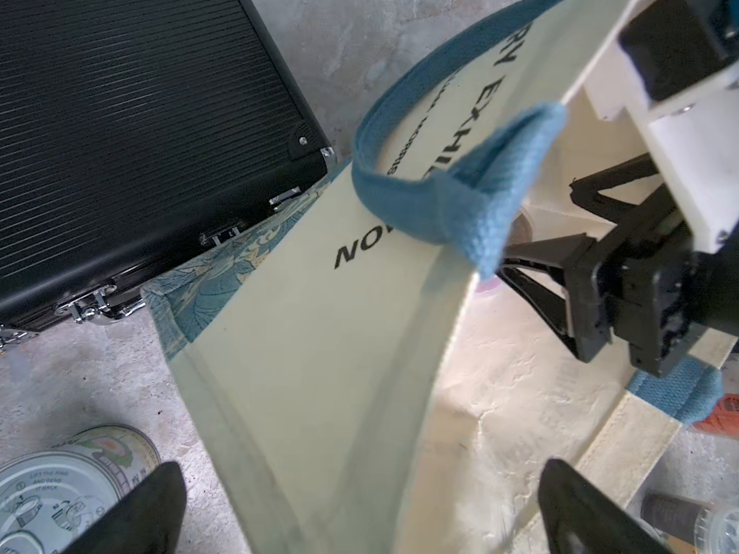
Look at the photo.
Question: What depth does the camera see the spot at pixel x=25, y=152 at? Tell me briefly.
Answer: The spot at pixel x=25, y=152 sits about 208 millimetres away.

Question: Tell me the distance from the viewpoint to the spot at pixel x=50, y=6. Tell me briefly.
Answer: Approximately 227 millimetres.

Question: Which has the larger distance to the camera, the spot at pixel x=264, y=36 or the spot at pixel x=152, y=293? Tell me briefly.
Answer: The spot at pixel x=264, y=36, it's more distant.

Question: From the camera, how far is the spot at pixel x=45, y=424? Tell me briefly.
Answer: The camera is 233 millimetres from the spot at pixel x=45, y=424.

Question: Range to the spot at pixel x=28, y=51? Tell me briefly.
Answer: It's about 218 millimetres away.

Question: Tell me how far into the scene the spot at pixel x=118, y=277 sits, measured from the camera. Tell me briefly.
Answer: Maybe 227 millimetres.

